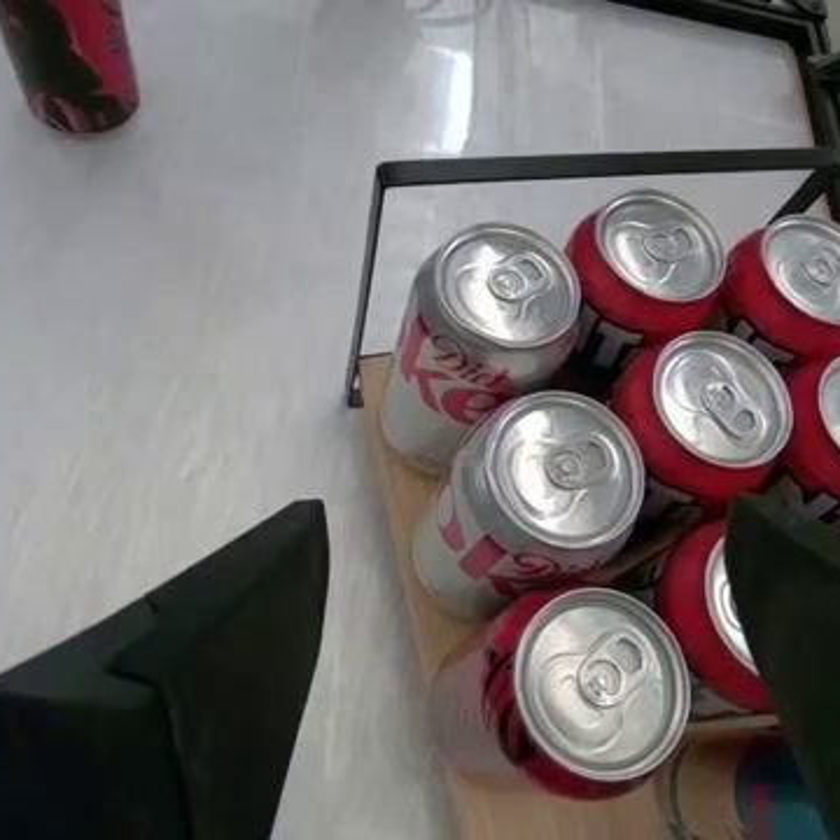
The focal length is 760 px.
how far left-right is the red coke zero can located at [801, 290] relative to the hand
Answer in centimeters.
right: 13 centimeters
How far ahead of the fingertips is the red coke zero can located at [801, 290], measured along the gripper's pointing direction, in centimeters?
21 centimeters
